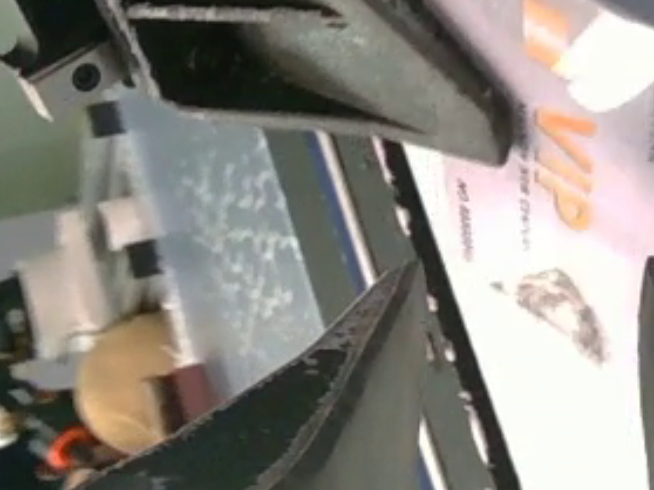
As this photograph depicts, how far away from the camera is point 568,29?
0.140 meters

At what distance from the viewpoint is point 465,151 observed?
0.567 ft

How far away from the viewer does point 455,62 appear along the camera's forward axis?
165 mm

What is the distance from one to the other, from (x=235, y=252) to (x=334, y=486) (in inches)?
19.99

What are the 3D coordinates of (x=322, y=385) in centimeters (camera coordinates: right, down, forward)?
(0.0, 1.3, 10.1)

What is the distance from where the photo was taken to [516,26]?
0.149 metres

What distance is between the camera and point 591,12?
5.27 inches

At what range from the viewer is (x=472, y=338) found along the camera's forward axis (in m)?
0.326

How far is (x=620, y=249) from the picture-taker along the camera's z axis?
160mm

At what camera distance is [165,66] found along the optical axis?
20.9 centimetres

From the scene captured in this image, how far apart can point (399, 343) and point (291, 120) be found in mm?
88

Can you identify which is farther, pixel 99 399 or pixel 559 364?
pixel 99 399

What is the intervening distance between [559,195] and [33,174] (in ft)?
6.622

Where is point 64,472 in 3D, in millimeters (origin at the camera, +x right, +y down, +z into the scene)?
(-287, 256, 1255)

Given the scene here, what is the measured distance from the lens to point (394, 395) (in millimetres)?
113

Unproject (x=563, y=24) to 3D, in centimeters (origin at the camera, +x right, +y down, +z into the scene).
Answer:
(3.4, -3.2, 14.0)

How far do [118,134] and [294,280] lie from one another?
1.427 feet

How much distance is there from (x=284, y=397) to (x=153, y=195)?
0.725 metres

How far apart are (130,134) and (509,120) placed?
722 millimetres
